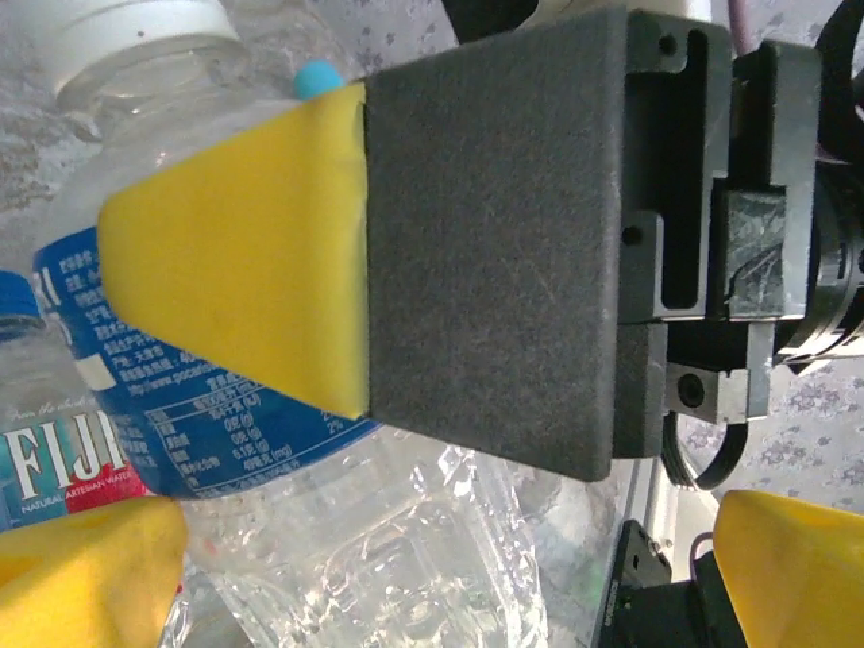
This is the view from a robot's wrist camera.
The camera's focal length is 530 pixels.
Operator: In a mirror-image copy of this photo, is the yellow-tipped black block at (486, 230) to the left or right of the Fiji bottle at (54, 461)?
Options: right | left
Robot: left
Operator: Which way, left or right in the camera's view, would the Fiji bottle at (54, 461) move if kicked on the side turned away from the yellow-tipped black block at (486, 230)?
Options: left | right
Robot: right
Operator: Which of the yellow-tipped black block at (486, 230) or the Fiji bottle at (54, 461) sits with a smaller gap to the image's upper border?
Options: the yellow-tipped black block | the Fiji bottle
Robot: the yellow-tipped black block
Operator: With a depth crop keeping only points farther than some threshold, which of the blue-labelled bottle at (177, 392) or the yellow-tipped black block at (486, 230) could be kept while the other is removed?
Options: the blue-labelled bottle | the yellow-tipped black block
Robot: the blue-labelled bottle
